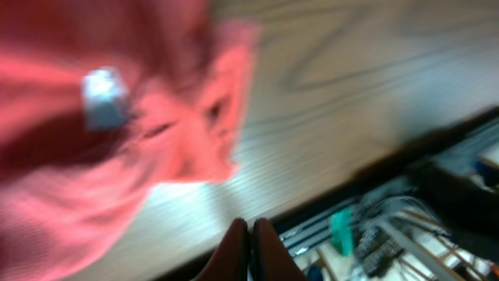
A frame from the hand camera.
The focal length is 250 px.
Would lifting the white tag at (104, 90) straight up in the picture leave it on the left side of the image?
Yes

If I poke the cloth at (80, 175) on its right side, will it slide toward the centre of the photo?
No

